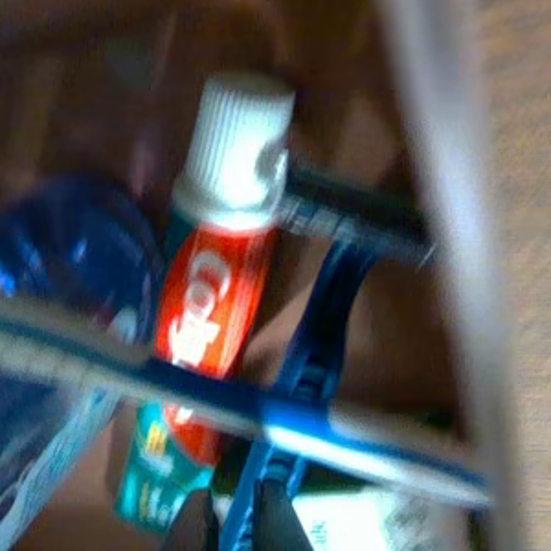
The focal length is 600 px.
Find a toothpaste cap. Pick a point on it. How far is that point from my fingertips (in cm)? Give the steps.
Where the fingertips would meet: pixel (217, 520), depth ≈ 9.5 cm
Toothpaste cap: pixel (237, 157), depth ≈ 10.4 cm
Ahead = object depth - fingertip depth = 10.4 - 9.5 = 0.9 cm
Right of the fingertips ≈ 0.4 cm
Down from the fingertips ≈ -6.0 cm
Distance = sqrt(ahead^2 + right^2 + down^2) = sqrt(0.9^2 + 0.4^2 + (-6.0)^2) = 6.1 cm
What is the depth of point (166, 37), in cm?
12.0
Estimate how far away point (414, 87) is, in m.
0.11
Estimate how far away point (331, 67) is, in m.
0.11
